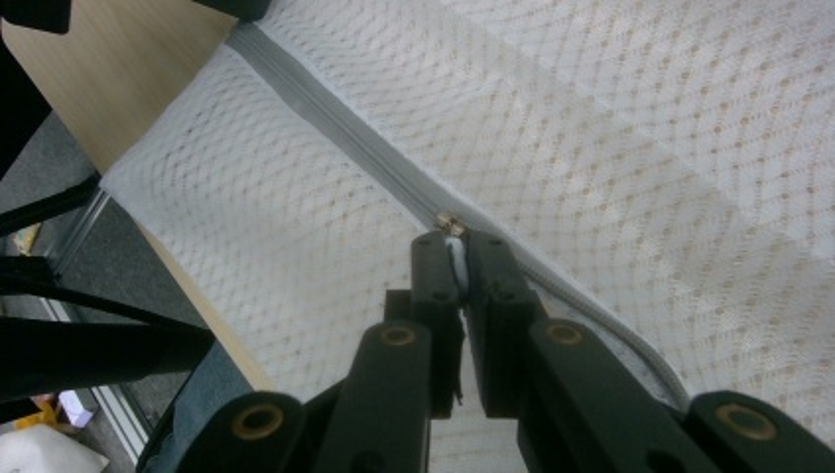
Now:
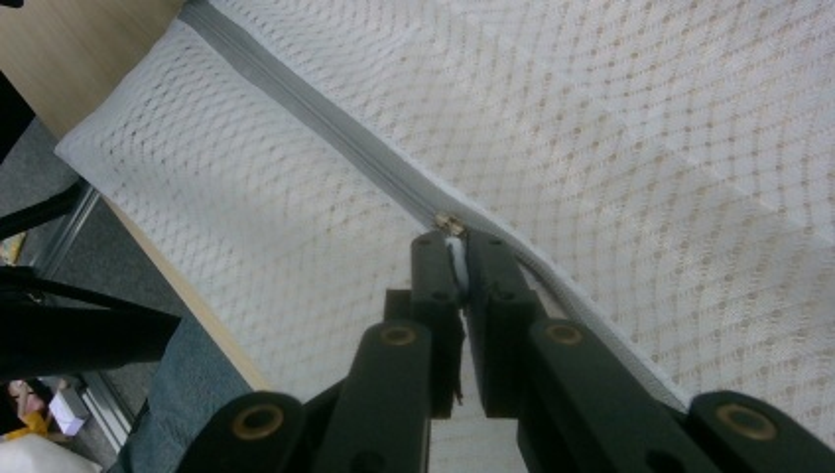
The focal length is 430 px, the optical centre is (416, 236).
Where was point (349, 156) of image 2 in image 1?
[408, 204]
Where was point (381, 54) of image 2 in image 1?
[445, 95]
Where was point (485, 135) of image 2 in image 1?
[561, 193]
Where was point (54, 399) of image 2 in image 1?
[64, 389]
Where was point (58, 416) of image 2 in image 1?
[67, 408]
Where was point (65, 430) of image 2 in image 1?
[74, 422]
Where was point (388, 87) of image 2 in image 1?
[453, 132]
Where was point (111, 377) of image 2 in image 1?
hidden
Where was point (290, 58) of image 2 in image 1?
[344, 92]
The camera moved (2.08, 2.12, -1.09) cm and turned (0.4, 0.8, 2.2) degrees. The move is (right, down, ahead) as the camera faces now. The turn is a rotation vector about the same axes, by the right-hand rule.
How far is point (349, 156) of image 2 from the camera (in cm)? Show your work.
Same point in image 1: (408, 204)
Lens distortion: small
Corrected for the turn = (408, 204) rotated by (-0.4, -0.8, -2.2) degrees = (401, 207)
Parallax in x = 401 − 349 = 52 px
Pixels from centre = 401 − 416 = -15 px
Depth = (focal length × move right − pixels from centre × move ahead) ÷ parallax = (430 × 2.08 − (-15) × (-1.09)) ÷ 52 = (894.4 − 16.35) ÷ 52 = 878.05 ÷ 52 = 16.9 cm
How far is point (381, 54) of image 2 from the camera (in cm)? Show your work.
Same point in image 1: (445, 95)
Lens distortion: small
Corrected for the turn = (445, 95) rotated by (-0.4, -0.8, -2.2) degrees = (434, 98)
Parallax in x = 434 − 381 = 53 px
Pixels from centre = 434 − 416 = 18 px
Depth = (focal length × move right − pixels from centre × move ahead) ÷ parallax = (430 × 2.08 − 18 × (-1.09)) ÷ 53 = (894.4 − (-19.62)) ÷ 53 = 914.02 ÷ 53 = 17.2 cm
